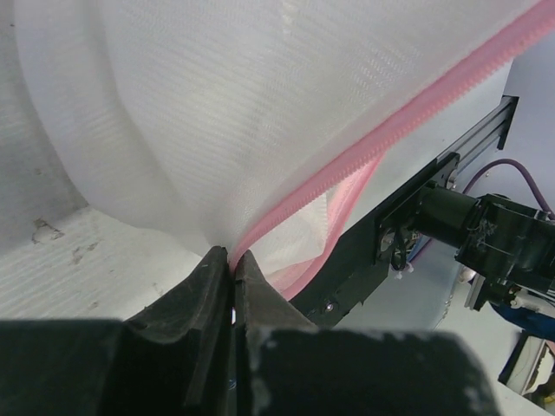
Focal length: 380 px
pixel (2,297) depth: 5.9 inches
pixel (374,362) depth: 1.2 inches
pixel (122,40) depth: 5.1 inches
